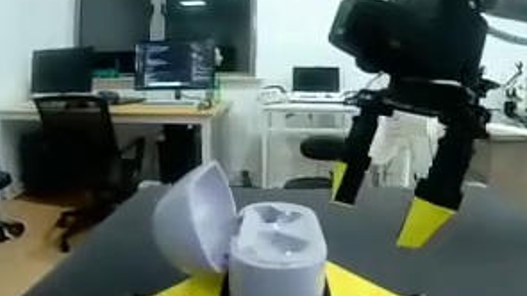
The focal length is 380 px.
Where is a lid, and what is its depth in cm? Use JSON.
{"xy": [195, 232], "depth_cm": 9.6}
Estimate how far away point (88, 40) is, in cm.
299.9
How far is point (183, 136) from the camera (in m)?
2.326
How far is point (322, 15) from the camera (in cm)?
277.8
